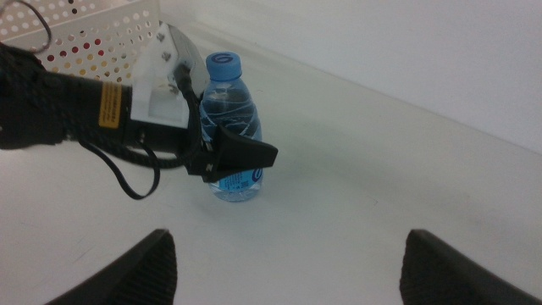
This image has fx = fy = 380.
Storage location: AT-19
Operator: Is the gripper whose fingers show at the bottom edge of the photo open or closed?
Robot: That gripper is open, with its two fingers spread far apart.
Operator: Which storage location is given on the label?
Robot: The storage location is AT-19.
Operator: gripper has to go right for the bottle at (232, 110)?
Robot: no
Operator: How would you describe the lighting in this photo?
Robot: Dim and fairly even
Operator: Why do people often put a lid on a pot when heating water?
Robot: A lid keeps heat in, so the water boils sooner.
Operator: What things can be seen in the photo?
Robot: A plastic bottle, part of a white basket with holes, a black robot arm and dark gripper fingers can be seen on and around a pale surface.
